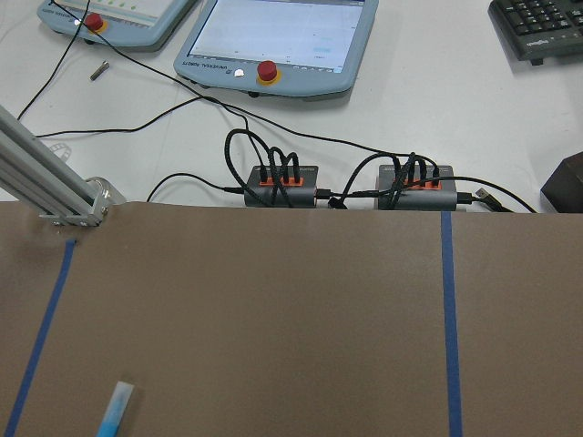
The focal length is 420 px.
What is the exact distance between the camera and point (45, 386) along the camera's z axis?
0.406 metres

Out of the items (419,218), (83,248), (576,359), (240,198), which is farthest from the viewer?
(240,198)

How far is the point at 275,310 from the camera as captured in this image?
16.06 inches

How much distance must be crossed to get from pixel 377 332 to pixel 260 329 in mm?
110

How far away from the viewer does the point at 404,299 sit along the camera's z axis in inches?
15.57

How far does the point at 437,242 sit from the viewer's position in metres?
0.415

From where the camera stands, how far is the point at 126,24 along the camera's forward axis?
0.754 metres

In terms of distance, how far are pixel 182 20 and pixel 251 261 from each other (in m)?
0.559

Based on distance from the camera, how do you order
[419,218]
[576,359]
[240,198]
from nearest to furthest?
[576,359]
[419,218]
[240,198]

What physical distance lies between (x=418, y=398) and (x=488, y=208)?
0.279 meters

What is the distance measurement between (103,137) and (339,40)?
409 mm

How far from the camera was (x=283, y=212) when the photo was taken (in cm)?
45.4

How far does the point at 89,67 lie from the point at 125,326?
54.9cm

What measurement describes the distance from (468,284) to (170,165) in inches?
17.73

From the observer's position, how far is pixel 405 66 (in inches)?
25.87

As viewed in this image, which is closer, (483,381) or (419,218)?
(483,381)

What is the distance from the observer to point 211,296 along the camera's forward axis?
424 mm

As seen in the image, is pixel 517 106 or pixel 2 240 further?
pixel 517 106

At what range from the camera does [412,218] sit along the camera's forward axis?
43.0 centimetres

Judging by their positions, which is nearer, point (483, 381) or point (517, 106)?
point (483, 381)

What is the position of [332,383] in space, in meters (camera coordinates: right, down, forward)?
(0.037, 0.148, 0.372)

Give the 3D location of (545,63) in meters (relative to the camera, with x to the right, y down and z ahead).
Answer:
(0.377, -0.229, 0.623)

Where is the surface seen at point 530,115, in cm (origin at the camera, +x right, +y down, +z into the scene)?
(33.4, -14.3, 58.7)
